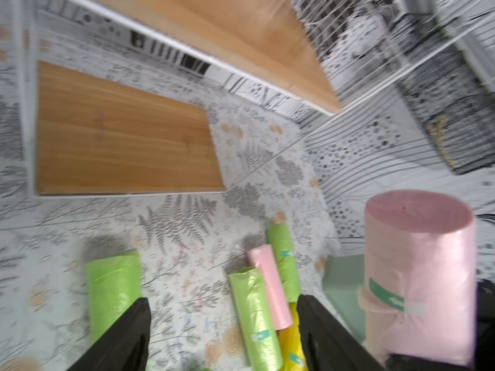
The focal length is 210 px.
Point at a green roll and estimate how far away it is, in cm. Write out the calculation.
Position in the image: (248, 285)
Edges: (240, 324), (271, 317)
Size in pixels = sqrt((271 - 240)^2 + (324 - 317)^2) = 32 px
Actual size: about 5.3 cm
Distance from the camera = focal length * actual size / size in pixels = 210 * 5.3 / 32 = 34.8 cm
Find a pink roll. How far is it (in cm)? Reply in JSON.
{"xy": [260, 255], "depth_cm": 38.8}
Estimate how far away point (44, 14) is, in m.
0.34
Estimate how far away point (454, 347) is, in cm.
11.2
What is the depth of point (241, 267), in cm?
39.9
